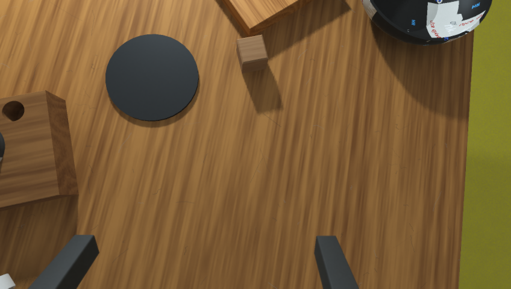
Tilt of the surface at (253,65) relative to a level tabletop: 90°
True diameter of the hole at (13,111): 2.0cm
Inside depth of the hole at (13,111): 2.0cm
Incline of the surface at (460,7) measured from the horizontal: 45°
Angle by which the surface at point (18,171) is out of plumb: 90°
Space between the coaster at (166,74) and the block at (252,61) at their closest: 4.8cm
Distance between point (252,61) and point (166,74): 9.8cm
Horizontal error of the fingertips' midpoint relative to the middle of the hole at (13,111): 22.2cm
